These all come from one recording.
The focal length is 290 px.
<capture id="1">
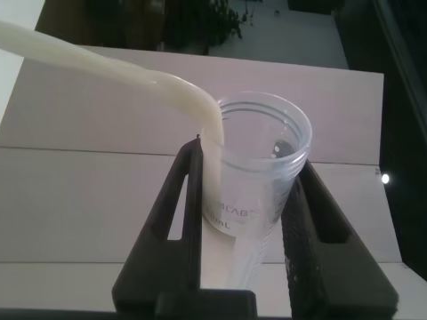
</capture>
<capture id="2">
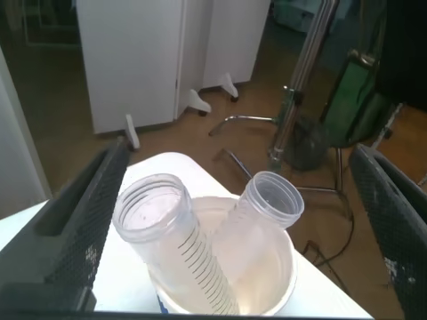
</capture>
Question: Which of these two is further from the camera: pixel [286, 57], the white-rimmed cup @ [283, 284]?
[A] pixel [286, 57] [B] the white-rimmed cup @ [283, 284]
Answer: A

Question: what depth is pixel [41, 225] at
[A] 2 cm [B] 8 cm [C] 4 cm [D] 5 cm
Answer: B

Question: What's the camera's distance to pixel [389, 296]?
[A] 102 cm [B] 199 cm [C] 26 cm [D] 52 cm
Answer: A

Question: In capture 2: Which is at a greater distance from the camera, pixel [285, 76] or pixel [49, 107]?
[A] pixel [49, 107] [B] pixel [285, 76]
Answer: B

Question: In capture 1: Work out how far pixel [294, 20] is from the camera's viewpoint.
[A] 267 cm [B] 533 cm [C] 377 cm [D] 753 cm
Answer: C

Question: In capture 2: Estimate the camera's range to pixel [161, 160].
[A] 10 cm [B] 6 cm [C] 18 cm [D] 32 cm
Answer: D

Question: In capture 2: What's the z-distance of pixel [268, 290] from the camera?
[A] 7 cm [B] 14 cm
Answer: B

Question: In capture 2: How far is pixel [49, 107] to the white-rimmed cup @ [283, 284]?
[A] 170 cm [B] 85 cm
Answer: A

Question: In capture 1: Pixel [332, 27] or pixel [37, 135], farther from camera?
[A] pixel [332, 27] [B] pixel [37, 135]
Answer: A

